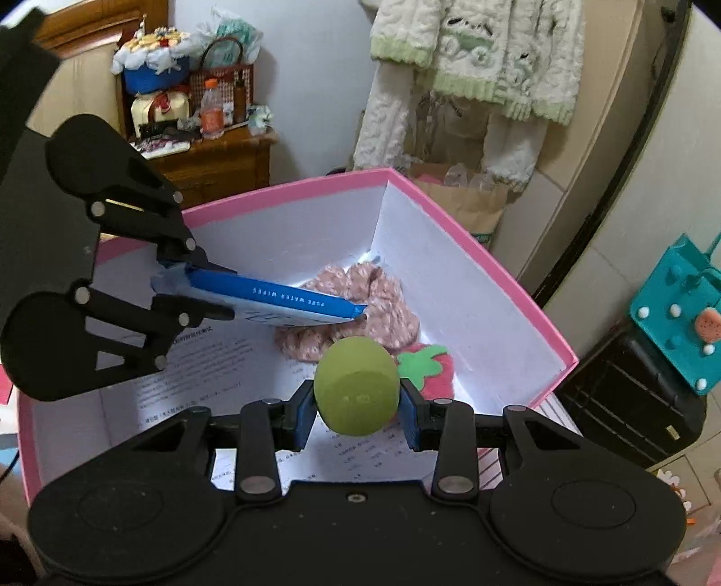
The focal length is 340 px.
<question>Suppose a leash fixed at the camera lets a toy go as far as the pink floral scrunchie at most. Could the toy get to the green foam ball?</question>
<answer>yes</answer>
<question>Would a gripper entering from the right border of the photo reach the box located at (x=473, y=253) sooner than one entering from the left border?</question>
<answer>yes</answer>
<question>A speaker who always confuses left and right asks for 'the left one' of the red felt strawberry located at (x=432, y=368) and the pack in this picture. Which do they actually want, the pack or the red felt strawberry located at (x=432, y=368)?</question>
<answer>the red felt strawberry</answer>
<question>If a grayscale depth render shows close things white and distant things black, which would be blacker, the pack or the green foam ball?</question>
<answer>the pack</answer>
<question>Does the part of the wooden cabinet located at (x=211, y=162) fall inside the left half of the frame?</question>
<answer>yes</answer>
